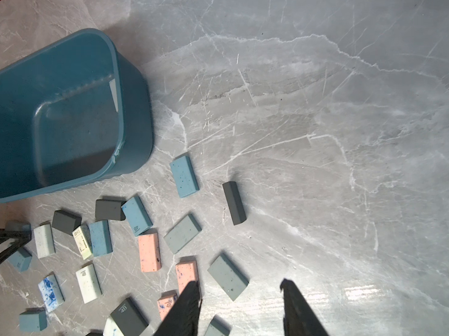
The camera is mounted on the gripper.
Gripper needs to face the teal storage box located at <135, 123>. What's the shift across and up/down? Round it.
Answer:
12 centimeters left, 3 centimeters up
Range to the teal storage box located at <135, 123>? Round it.
Answer:
about 24 centimeters
